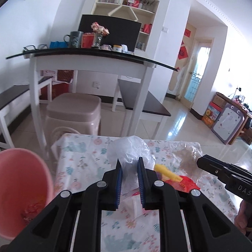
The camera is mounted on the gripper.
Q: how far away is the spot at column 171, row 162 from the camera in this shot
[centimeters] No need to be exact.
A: 35 centimeters
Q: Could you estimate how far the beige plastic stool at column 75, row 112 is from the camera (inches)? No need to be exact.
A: 20 inches
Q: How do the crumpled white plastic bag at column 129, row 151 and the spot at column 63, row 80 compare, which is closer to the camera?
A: the crumpled white plastic bag at column 129, row 151
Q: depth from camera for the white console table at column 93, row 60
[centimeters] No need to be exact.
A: 47 centimeters
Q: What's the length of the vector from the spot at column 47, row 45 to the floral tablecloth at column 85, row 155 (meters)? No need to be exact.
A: 1.77 meters
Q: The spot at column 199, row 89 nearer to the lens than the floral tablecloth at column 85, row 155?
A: no
